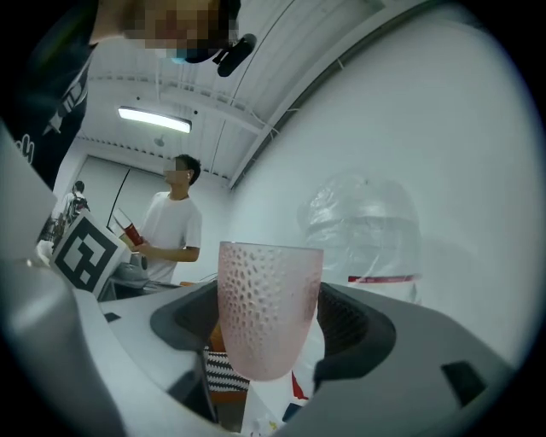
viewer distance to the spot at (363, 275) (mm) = 139
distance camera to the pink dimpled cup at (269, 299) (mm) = 62
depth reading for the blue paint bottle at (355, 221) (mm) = Blue paint bottle not visible
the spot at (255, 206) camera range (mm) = 1363
